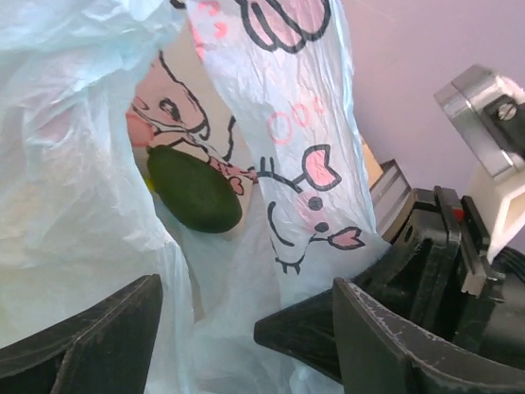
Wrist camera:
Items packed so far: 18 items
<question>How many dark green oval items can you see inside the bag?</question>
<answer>There is one dark green oval item inside the bag.</answer>
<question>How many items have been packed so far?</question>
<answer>So far, 18 items have been packed.</answer>
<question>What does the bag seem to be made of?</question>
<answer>It seems to be made of thin, translucent plastic.</answer>
<question>Ignoring left-right and up-down, how far ahead of the fingers along the tool axis is the dark green avocado @ column 195, row 191? Tell me briefly.</question>
<answer>17.4 cm ahead.</answer>
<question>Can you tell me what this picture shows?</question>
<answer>A black gripper is at an open, pale plastic bag with cartoon drawings on it, and a dark green, avocado-like item is inside.</answer>
